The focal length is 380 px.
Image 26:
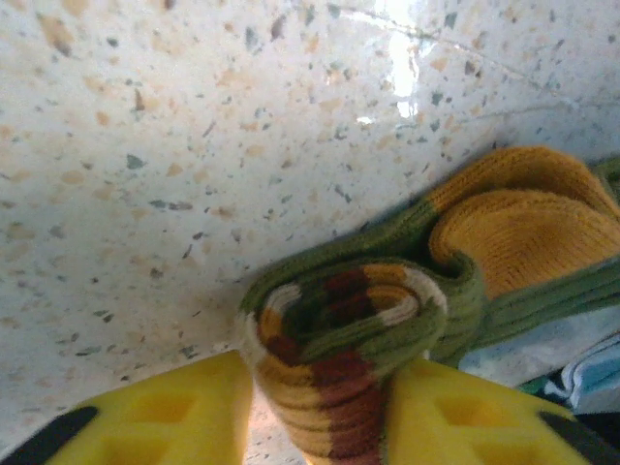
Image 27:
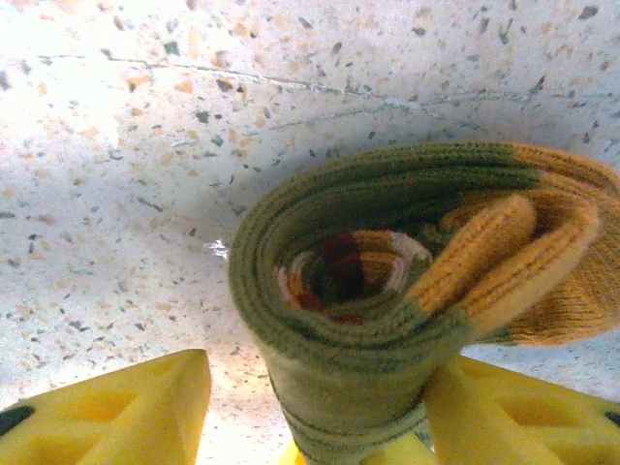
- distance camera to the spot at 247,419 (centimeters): 16.9
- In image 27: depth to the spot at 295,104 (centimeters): 8.1
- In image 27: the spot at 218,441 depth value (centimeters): 17.9
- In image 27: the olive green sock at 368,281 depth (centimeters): 9.5
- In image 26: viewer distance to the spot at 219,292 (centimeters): 8.4
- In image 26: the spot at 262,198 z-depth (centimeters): 7.3
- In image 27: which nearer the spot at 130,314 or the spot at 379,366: spot at 379,366
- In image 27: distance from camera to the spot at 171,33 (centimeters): 6.9
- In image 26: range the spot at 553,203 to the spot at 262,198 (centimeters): 6.7
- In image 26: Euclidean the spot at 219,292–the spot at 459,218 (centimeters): 5.8
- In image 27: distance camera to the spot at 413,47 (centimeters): 7.7
